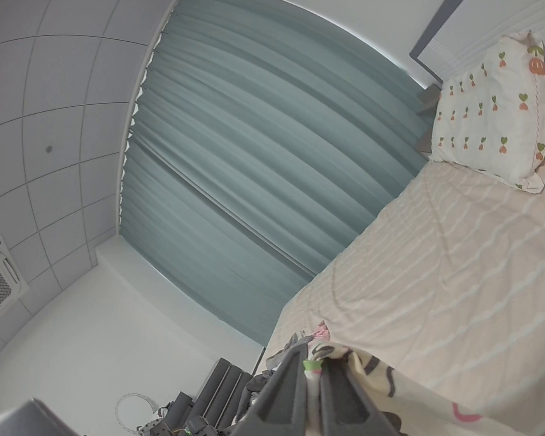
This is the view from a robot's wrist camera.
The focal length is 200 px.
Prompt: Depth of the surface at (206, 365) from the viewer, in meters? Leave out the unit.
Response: 2.35

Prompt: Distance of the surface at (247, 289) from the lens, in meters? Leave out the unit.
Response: 2.19

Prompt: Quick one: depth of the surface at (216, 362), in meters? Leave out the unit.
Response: 2.27

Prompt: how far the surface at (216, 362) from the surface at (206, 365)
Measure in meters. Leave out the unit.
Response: 0.24

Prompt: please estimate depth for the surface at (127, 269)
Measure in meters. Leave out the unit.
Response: 2.54

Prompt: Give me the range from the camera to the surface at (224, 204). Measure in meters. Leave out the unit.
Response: 1.86

